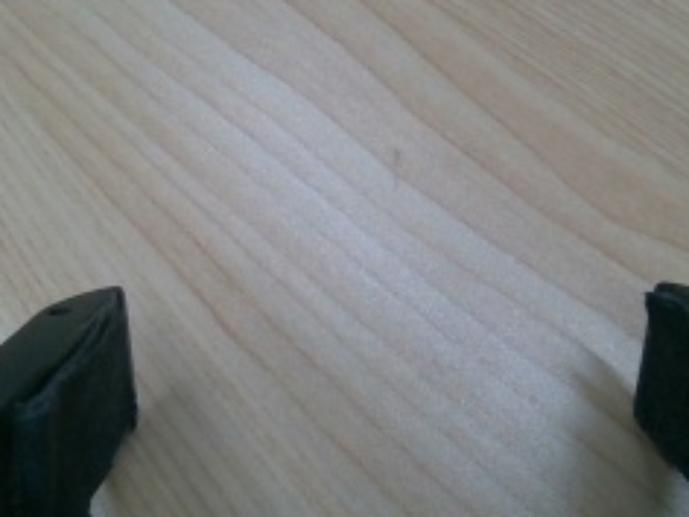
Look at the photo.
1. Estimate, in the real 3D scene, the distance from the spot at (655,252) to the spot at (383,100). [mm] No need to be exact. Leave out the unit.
61
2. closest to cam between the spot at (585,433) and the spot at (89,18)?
spot at (585,433)
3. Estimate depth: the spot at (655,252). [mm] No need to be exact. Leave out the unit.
119
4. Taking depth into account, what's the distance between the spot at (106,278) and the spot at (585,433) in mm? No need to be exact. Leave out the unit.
85
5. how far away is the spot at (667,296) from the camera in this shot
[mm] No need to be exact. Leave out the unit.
84
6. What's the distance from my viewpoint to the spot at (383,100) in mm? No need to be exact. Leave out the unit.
135
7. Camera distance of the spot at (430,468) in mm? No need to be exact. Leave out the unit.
98
